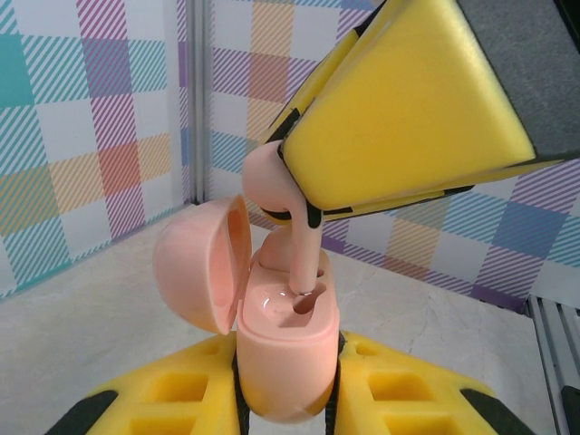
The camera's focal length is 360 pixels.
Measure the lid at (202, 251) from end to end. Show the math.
Physical span ≈ 2.7 cm
Edges: (193, 323), (209, 202)
Span in the image = sqrt((209 - 193)^2 + (323 - 202)^2) = 122 px
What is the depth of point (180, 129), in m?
0.793
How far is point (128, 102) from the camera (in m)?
0.645
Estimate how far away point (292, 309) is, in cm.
7.8
